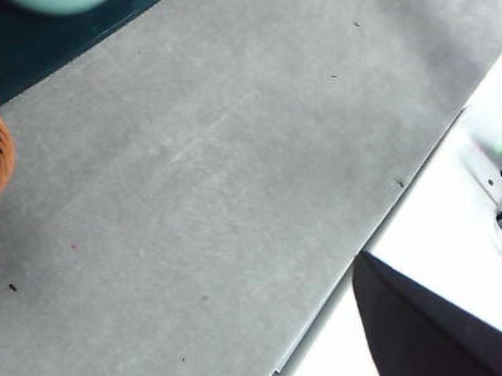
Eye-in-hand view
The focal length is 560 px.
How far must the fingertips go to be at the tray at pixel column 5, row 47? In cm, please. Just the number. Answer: 31.4
